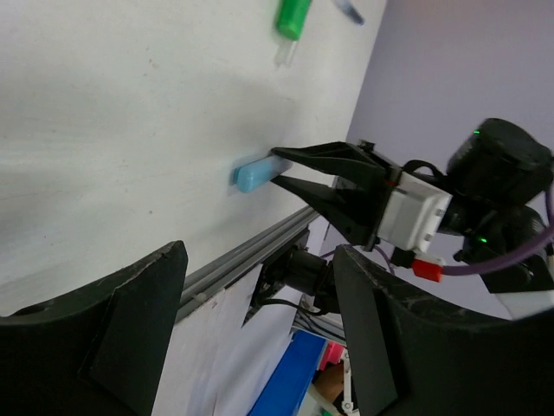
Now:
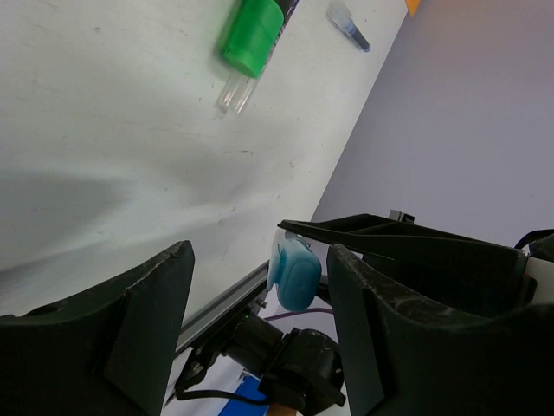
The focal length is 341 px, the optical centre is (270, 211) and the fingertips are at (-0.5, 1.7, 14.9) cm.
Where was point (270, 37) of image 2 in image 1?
[304, 11]
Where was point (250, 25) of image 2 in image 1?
[293, 5]
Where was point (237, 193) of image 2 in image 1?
[283, 134]
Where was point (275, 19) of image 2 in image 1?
[306, 0]
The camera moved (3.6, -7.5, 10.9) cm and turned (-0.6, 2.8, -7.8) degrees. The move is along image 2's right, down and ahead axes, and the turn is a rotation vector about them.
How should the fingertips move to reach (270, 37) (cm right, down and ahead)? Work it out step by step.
Same point in image 1: (304, 11)
Lens distortion: small
With the camera's turn undone = (304, 11) rotated by (0.6, -2.8, 7.8) degrees = (314, 13)
Parallax in x = 314 − 270 = 44 px
Pixels from centre = 314 − 270 = 44 px
Depth = (focal length × move right − pixels from centre × move ahead) ÷ parallax = (341 × 3.6 − 44 × 10.9) ÷ 44 = (1227.6 − 479.6) ÷ 44 = 748 ÷ 44 = 17.0 cm
Right of the camera = (x − centre x) × depth ÷ focal length = (270 − 270) × 17.0 ÷ 341 = 0.0 cm
Down from the camera = (y − centre y) × depth ÷ focal length = (37 − 211) × 17.0 ÷ 341 = -8.7 cm
Offset = (right, down, depth) − fingertips = (0.0, -8.7, 17.0) − (-0.5, 1.7, 14.9) = (0.5, -10.4, 2.1) cm
Would closing now pinch that exact spot? no
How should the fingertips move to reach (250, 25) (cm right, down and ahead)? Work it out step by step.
Same point in image 1: (293, 5)
Lens distortion: small
With the camera's turn undone = (293, 5) rotated by (0.6, -2.8, 7.8) degrees = (304, 5)
Parallax in x = 304 − 250 = 54 px
Pixels from centre = 304 − 270 = 34 px
Depth = (focal length × move right − pixels from centre × move ahead) ÷ parallax = (341 × 3.6 − 34 × 10.9) ÷ 54 = (1227.6 − 370.6) ÷ 54 = 857 ÷ 54 = 15.9 cm
Right of the camera = (x − centre x) × depth ÷ focal length = (250 − 270) × 15.9 ÷ 341 = -0.9 cm
Down from the camera = (y − centre y) × depth ÷ focal length = (25 − 211) × 15.9 ÷ 341 = -8.7 cm
Offset = (right, down, depth) − fingertips = (-0.9, -8.7, 15.9) − (-0.5, 1.7, 14.9) = (-0.4, -10.4, 1.0) cm
Would closing now pinch that exact spot? no
